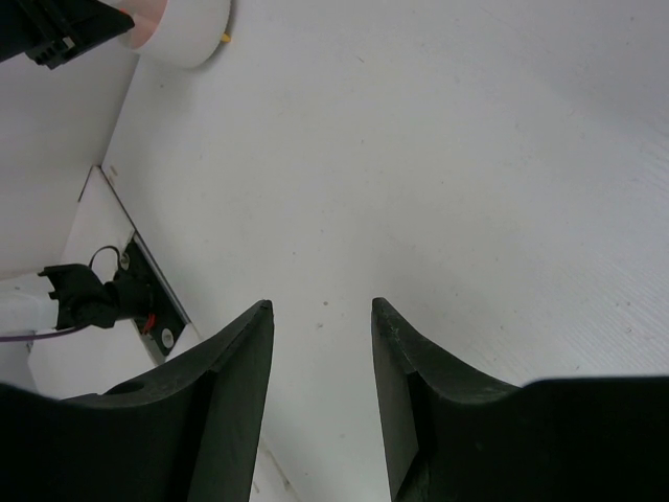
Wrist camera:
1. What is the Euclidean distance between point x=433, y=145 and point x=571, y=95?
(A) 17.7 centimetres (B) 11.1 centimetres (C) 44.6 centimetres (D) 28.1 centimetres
(B)
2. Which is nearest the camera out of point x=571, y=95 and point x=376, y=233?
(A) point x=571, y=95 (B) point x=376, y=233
(A)
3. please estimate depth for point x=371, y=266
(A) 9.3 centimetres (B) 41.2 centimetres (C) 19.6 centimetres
(B)
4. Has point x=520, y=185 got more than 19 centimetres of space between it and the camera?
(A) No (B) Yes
(B)
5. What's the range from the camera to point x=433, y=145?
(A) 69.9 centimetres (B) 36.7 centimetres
(B)
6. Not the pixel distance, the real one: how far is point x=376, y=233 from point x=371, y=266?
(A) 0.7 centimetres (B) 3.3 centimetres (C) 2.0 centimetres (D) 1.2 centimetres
(B)
